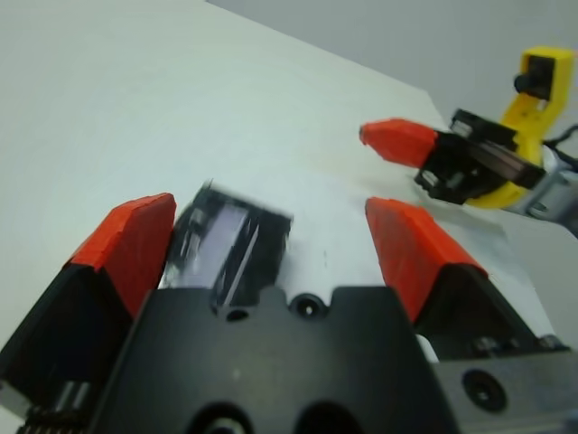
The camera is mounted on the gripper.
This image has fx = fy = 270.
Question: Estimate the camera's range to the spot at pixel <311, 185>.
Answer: 23.4 cm from the camera.

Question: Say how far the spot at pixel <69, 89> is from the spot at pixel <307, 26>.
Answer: ~60.3 cm

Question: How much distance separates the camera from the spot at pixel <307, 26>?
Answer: It's about 65.2 cm away.

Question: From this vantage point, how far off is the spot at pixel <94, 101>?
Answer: The depth is 24.6 cm.

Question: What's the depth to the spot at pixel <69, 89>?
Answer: Somewhere near 25.1 cm.

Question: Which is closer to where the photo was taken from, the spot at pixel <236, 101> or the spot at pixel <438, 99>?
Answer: The spot at pixel <236, 101> is the nearer one.

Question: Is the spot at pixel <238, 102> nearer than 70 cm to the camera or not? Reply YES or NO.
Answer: YES

